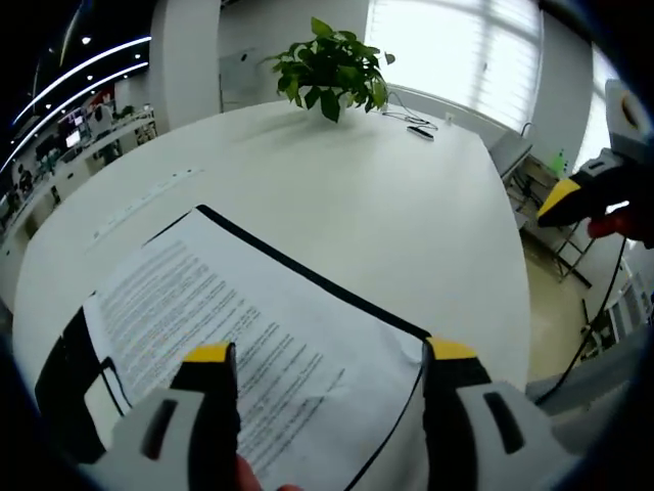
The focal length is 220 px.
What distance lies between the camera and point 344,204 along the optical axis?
11.13 inches

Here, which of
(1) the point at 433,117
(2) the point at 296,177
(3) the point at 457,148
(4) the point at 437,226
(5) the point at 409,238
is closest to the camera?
(5) the point at 409,238

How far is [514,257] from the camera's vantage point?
23.6 centimetres

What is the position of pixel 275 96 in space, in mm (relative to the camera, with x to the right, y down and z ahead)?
(-696, -1911, 2229)

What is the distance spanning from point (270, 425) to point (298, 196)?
0.861 ft

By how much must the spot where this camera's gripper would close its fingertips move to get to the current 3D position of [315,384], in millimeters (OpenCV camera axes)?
(-13, 31, 3)

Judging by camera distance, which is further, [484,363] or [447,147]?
[447,147]

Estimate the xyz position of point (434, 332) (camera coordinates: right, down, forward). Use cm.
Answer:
(9.1, 7.6, 15.9)

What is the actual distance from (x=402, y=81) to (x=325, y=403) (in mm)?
2409

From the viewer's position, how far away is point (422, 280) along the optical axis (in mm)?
200

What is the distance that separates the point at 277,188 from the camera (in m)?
0.300

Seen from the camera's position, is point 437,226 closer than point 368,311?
No

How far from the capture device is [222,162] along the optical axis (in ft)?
1.208

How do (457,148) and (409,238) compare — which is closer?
(409,238)

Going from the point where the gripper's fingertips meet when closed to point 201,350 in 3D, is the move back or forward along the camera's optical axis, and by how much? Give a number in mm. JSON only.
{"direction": "back", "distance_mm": 34}

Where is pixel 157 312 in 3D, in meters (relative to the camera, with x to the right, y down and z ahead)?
(-0.152, 0.059, 0.138)

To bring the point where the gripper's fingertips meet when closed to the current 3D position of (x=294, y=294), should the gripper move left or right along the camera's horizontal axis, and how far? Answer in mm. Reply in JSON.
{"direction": "left", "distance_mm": 31}

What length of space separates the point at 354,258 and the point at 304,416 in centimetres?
15.2

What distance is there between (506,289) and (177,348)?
343 mm

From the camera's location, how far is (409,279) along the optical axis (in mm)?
200

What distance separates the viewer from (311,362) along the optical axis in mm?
130

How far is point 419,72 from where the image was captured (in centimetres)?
144.4

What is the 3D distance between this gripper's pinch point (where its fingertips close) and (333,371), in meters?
0.027

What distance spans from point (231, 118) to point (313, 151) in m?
0.567

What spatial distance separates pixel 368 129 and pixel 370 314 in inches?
24.46

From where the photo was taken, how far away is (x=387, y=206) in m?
0.289

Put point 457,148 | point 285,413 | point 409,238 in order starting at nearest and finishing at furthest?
point 285,413, point 409,238, point 457,148
